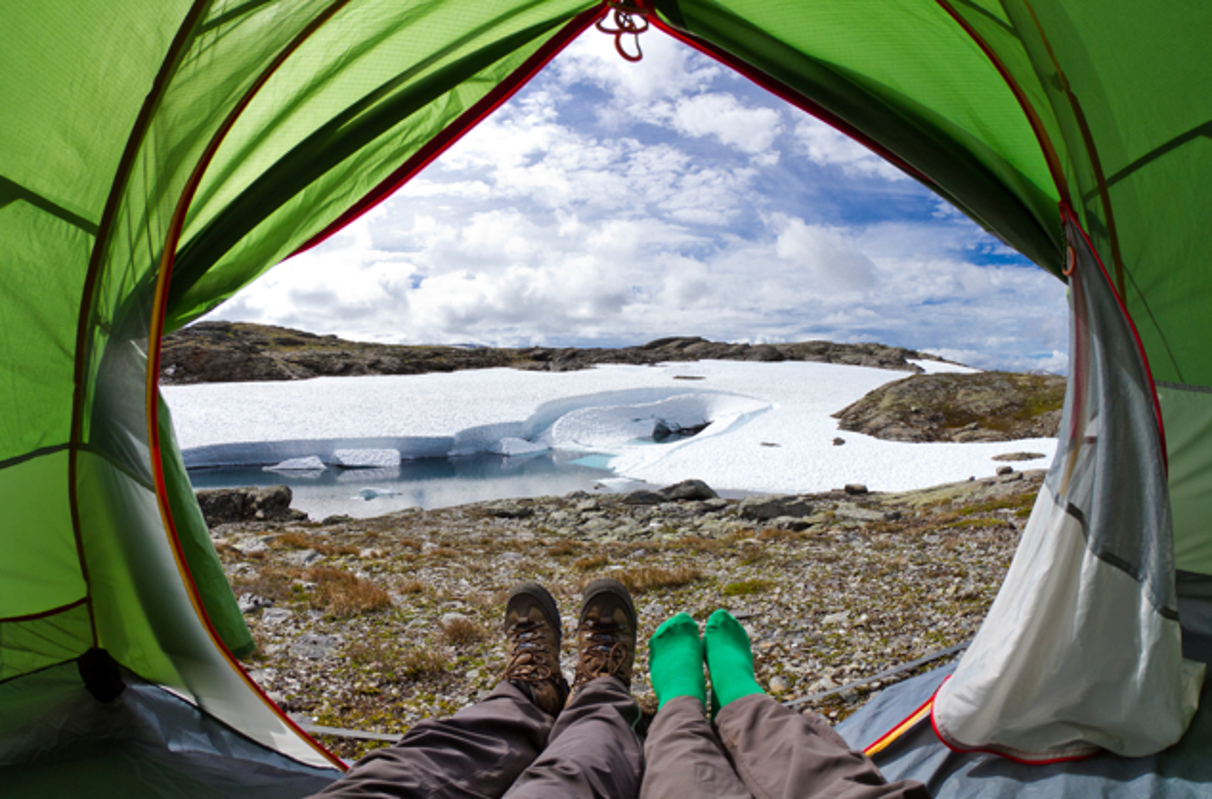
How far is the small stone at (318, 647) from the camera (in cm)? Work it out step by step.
Endpoints: (290, 644), (337, 648)
Actual size: about 28.6 cm
Size in pixels = sqrt((337 - 290)^2 + (648 - 644)^2) = 47 px
Focal length: about 650 px
Distance = focal length * actual size / size in pixels = 650 * 28.6 / 47 = 395.5 cm
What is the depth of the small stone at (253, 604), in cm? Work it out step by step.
Endpoints: (238, 606), (272, 600)
Actual size: about 24.6 cm
Size in pixels = sqrt((272 - 238)^2 + (606 - 600)^2) = 35 px
Distance = focal length * actual size / size in pixels = 650 * 24.6 / 35 = 456.9 cm
